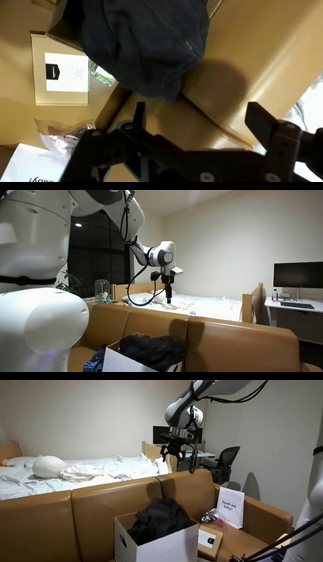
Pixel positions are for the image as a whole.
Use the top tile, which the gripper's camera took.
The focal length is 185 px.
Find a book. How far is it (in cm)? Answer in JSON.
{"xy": [60, 97], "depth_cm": 63.8}
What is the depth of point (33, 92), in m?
0.652
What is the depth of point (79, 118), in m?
0.740
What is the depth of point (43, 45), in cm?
57.2
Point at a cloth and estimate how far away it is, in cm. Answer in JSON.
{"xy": [143, 45], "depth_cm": 40.9}
